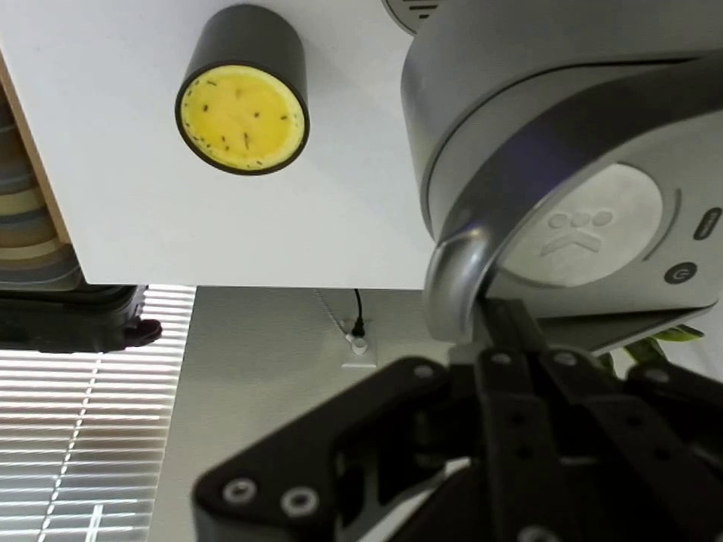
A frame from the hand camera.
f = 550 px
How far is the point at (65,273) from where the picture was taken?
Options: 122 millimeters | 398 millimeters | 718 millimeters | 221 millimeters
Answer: 718 millimeters
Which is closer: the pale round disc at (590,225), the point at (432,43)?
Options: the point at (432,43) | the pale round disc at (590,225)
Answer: the pale round disc at (590,225)
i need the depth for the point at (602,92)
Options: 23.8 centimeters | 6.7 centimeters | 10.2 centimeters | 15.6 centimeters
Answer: 15.6 centimeters
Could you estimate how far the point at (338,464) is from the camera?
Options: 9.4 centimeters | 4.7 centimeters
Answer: 9.4 centimeters
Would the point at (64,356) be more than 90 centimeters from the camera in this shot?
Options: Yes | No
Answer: Yes
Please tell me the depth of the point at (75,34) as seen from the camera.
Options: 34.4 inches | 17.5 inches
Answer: 17.5 inches
